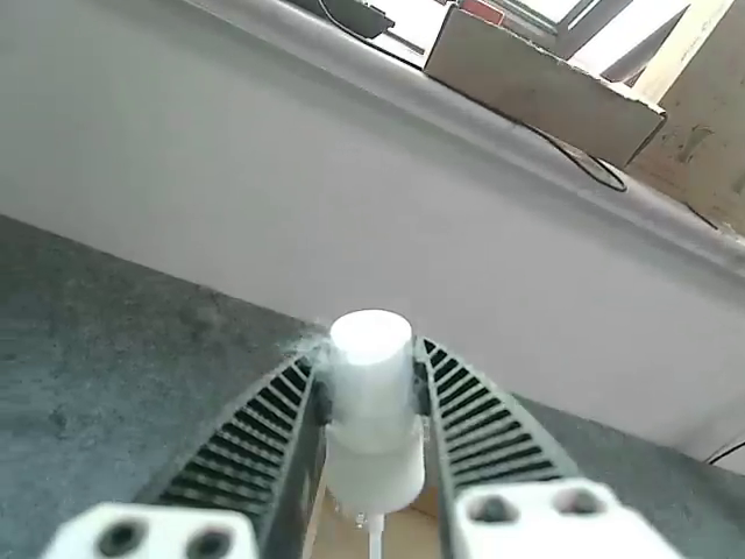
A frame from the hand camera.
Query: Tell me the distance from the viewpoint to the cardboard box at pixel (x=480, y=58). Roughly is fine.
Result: Around 48 cm
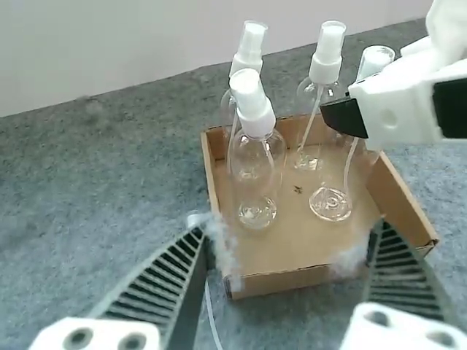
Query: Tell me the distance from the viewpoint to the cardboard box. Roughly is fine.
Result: Around 27 cm
